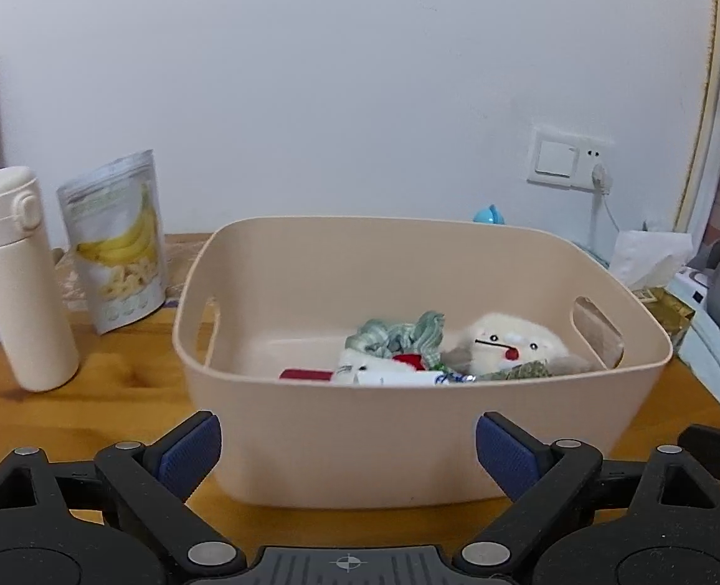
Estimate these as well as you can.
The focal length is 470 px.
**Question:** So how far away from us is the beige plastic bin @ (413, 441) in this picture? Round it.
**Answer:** Approximately 22 cm

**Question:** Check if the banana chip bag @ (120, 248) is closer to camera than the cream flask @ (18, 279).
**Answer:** No

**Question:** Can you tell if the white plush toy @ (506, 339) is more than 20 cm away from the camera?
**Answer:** Yes

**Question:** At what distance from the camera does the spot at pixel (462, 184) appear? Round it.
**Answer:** Approximately 67 cm

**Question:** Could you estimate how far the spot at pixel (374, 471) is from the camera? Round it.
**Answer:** Approximately 23 cm

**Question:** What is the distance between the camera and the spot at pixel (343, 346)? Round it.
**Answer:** Approximately 41 cm

